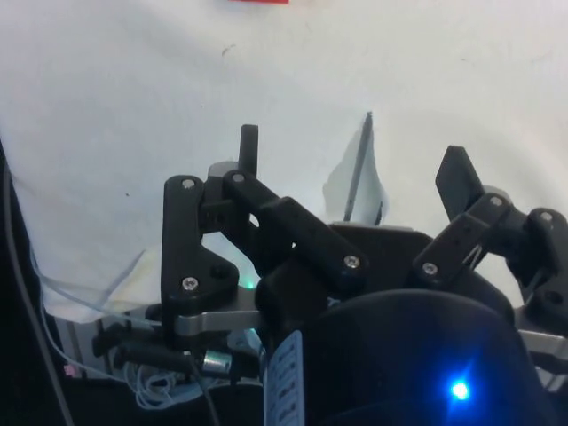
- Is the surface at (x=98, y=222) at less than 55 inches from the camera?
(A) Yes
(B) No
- (A) Yes
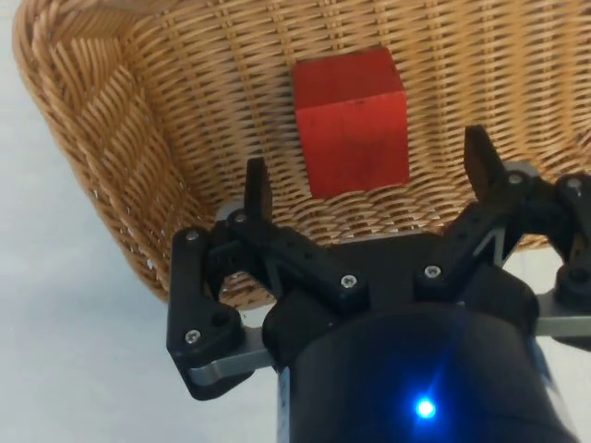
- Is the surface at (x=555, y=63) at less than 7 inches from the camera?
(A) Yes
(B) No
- (B) No
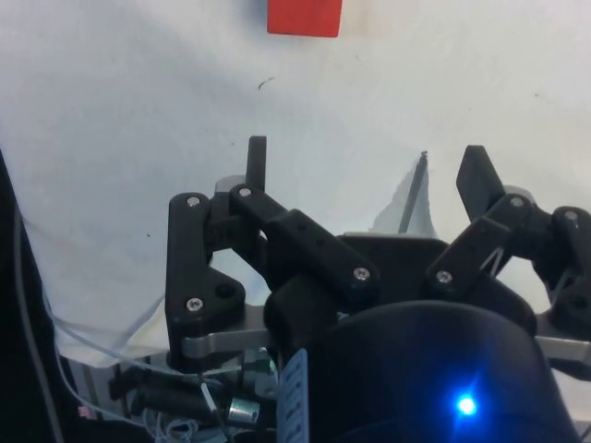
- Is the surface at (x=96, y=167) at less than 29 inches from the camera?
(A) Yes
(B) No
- (A) Yes
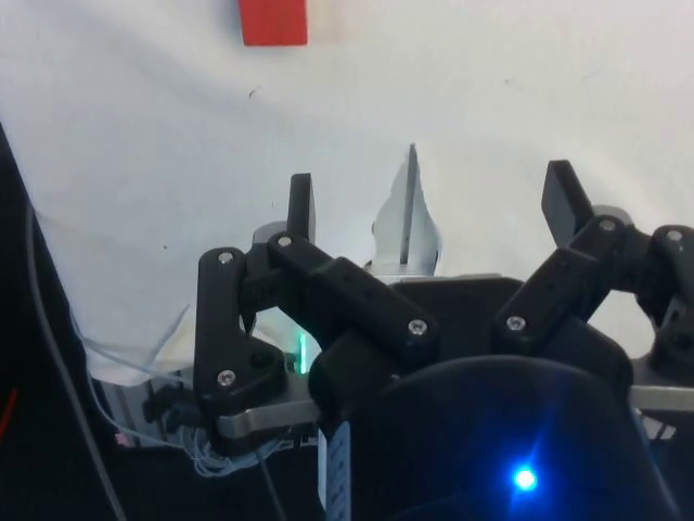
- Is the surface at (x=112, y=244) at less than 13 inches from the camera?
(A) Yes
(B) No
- (B) No
